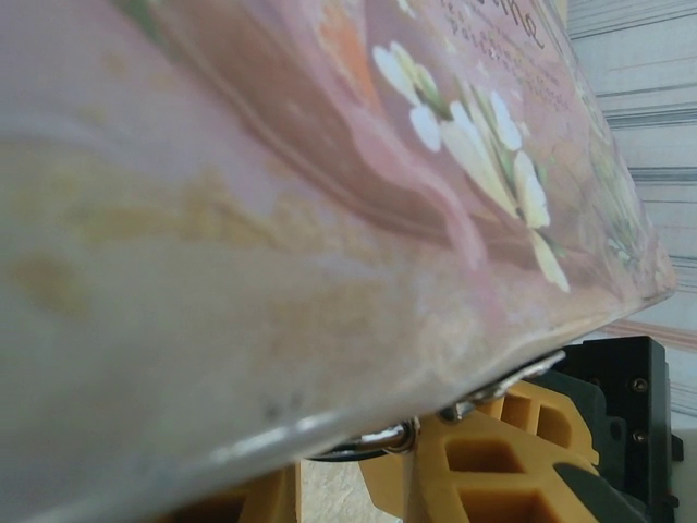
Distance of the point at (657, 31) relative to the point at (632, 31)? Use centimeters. It comes to 2.5 centimeters.
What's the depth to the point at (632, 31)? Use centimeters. The point at (632, 31) sits about 50.0 centimeters away.
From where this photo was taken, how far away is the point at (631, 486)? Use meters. The point at (631, 486) sits about 0.120 meters away.
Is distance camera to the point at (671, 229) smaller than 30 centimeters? No.
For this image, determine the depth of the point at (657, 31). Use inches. It's 19.1 inches away.
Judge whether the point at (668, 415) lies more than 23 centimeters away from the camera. No.
